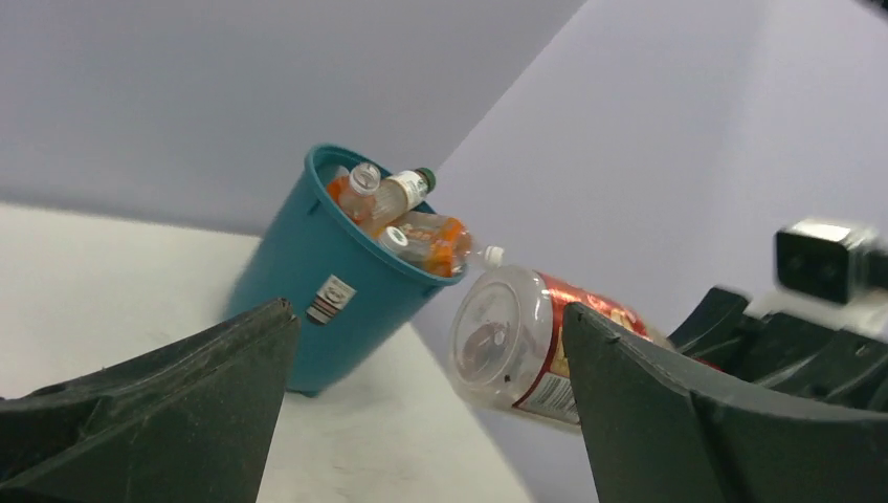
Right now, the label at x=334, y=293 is 37 centimetres from the gripper tips.
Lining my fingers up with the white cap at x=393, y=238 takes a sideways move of 5 centimetres to the left.
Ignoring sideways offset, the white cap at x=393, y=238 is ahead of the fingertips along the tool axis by 24 centimetres.
